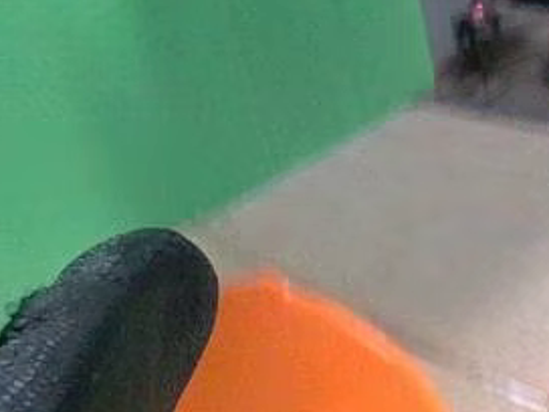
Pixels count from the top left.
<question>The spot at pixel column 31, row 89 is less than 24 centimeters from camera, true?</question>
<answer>nope</answer>
